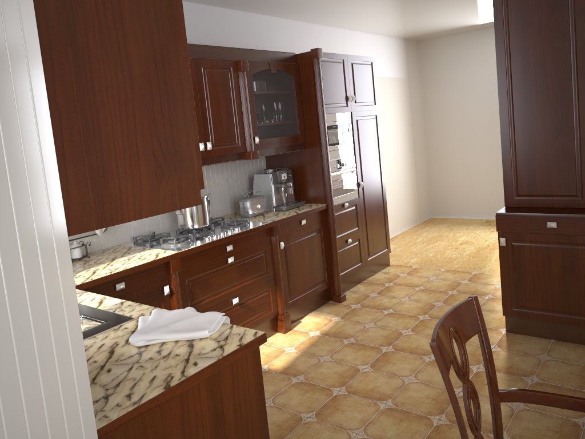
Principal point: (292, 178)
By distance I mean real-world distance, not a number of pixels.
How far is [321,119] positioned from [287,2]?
0.99 m

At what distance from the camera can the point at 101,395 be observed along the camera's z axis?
4.27 ft

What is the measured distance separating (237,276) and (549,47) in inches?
93.1

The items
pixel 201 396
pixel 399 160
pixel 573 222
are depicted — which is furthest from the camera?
pixel 399 160

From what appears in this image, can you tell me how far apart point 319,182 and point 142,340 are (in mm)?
2639

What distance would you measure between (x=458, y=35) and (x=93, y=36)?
6.22 metres

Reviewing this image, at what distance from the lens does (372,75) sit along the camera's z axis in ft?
15.6

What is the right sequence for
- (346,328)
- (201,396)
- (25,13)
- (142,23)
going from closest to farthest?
1. (25,13)
2. (142,23)
3. (201,396)
4. (346,328)

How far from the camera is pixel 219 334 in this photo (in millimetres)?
1619

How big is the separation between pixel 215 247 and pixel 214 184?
88 centimetres

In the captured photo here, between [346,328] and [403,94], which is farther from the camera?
[403,94]

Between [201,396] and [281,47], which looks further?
[281,47]

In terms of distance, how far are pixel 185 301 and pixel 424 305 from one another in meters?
1.89

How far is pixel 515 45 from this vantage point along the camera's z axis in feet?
10.1

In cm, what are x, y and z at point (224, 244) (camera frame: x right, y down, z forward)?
(-43, 41, 320)

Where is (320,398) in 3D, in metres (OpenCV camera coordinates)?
(0.15, 1.17, 2.69)

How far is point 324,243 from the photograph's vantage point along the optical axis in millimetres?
4068

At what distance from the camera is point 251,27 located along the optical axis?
429 cm

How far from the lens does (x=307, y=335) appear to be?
3.52 metres

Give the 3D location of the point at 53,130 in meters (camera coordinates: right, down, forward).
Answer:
(-0.52, -0.11, 1.10)

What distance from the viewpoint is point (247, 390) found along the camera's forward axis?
1536mm

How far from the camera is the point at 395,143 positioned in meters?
6.34

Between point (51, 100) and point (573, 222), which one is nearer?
point (51, 100)
